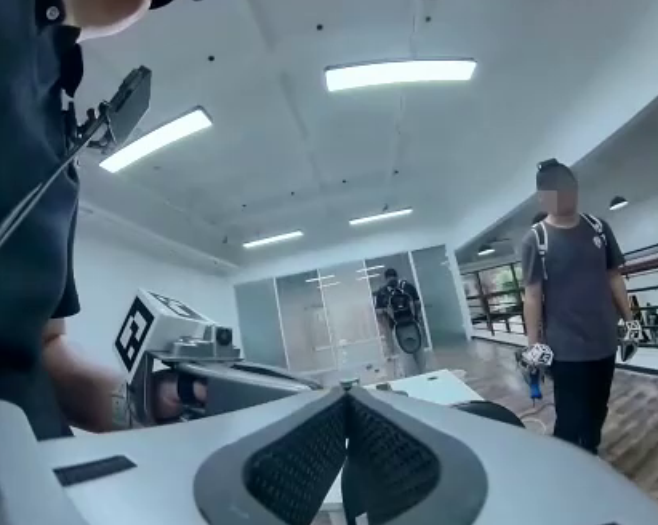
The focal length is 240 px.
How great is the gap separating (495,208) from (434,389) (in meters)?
3.54

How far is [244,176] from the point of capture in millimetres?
3828

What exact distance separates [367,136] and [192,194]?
313.7cm

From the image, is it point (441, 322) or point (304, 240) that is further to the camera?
point (304, 240)

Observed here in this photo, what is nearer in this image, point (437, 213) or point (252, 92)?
point (252, 92)

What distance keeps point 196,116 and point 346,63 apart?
1.63 m

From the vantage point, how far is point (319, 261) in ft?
17.89

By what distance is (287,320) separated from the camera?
538.2cm

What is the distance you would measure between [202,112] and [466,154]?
4.23 meters

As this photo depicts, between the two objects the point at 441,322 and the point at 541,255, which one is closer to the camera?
the point at 541,255

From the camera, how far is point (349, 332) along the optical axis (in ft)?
16.59

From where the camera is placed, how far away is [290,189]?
4.47 meters

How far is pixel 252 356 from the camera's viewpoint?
536.0 centimetres

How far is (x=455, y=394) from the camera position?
0.87 m

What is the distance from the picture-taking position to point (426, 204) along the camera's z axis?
515.8 centimetres

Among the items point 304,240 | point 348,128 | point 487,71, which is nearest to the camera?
point 487,71

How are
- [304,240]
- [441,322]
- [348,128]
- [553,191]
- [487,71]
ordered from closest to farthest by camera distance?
1. [553,191]
2. [487,71]
3. [348,128]
4. [441,322]
5. [304,240]

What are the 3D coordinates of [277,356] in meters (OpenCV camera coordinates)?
(-1.183, 2.125, 5.257)

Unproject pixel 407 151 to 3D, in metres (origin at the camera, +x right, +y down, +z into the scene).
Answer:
(1.288, -1.871, 3.712)

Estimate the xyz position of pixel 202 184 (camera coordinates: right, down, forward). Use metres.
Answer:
(-2.152, -1.315, 3.797)

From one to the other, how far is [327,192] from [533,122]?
11.996ft

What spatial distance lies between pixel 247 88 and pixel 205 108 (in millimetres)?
545

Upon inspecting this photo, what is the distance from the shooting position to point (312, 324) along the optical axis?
206.99 inches
